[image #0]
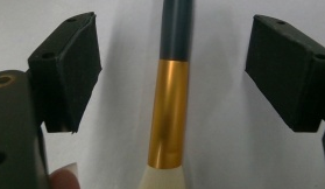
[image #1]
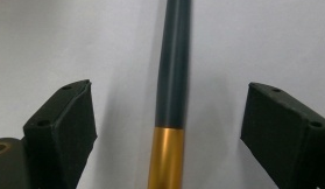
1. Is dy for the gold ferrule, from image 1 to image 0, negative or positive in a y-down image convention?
negative
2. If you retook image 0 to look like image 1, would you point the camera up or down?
up
